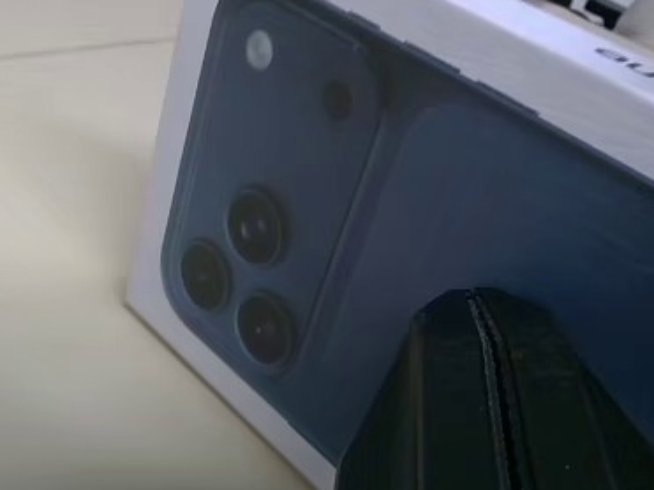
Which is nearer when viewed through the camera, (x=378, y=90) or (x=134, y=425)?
(x=378, y=90)

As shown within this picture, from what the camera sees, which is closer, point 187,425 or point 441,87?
point 441,87

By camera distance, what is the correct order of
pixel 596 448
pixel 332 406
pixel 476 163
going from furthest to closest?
pixel 332 406
pixel 476 163
pixel 596 448

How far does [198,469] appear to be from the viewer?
0.136 meters

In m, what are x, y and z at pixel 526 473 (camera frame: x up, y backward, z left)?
(-0.021, -0.060, -0.018)

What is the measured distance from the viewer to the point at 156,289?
15.7cm

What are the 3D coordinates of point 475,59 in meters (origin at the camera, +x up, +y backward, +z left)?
(0.026, -0.095, -0.021)

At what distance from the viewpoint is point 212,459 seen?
5.48 inches

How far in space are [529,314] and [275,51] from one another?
0.061 m

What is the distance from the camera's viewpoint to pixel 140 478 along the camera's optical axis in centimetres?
13.3

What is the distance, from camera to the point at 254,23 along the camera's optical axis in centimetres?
12.0

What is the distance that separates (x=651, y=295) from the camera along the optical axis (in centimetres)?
8.4

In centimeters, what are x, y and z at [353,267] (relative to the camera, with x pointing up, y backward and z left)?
(-0.4, -11.5, -0.5)

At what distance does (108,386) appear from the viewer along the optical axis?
0.149 metres

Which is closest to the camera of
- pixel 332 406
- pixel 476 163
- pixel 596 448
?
pixel 596 448

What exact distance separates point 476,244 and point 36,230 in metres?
0.128

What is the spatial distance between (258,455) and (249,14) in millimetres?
84

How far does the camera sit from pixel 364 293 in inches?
4.51

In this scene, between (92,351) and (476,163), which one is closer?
(476,163)

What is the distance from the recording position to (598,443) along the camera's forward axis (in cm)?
6.6

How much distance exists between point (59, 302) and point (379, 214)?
0.091m

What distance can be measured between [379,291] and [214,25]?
5.6cm
